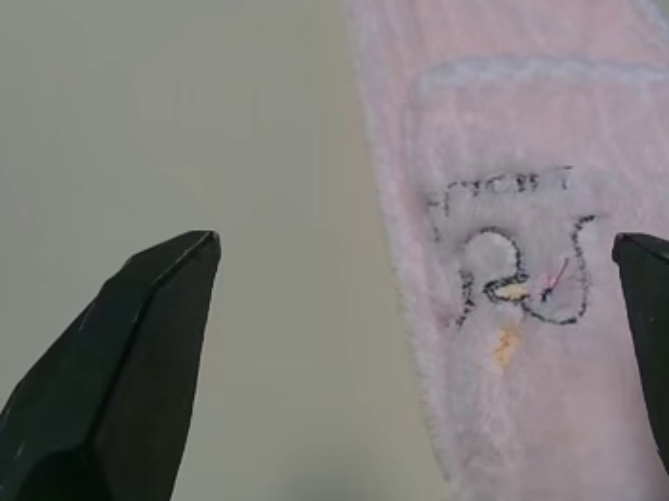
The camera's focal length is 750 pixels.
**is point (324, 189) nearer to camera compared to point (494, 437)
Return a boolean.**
False

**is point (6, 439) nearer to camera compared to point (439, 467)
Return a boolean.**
True

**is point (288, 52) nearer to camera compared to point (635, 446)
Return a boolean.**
False

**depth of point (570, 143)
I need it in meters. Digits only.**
0.225

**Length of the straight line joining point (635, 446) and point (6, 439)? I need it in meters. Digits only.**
0.138

